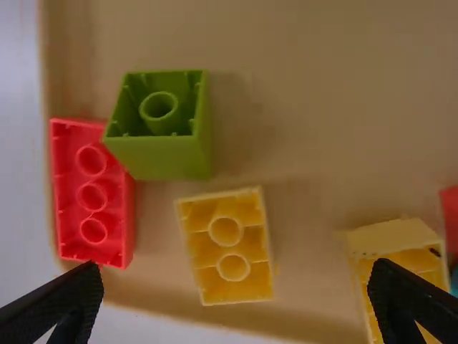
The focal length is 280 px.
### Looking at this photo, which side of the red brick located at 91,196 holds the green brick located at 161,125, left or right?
right

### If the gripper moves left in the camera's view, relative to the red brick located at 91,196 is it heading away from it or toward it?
toward it

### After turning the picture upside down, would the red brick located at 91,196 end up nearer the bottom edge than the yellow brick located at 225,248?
yes

